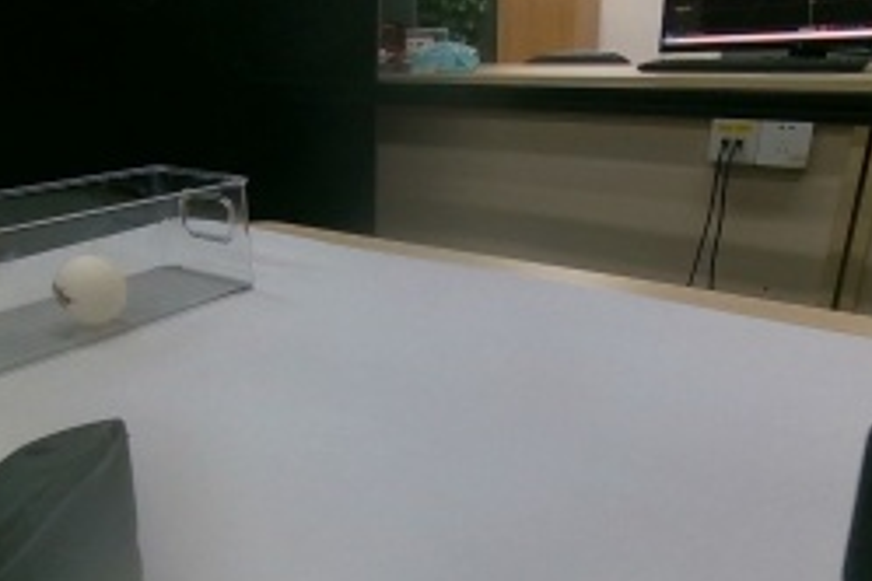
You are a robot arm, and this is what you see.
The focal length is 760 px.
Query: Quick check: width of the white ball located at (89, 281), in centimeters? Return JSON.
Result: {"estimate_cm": 3.7}
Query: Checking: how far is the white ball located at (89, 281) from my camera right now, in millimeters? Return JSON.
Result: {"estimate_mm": 416}
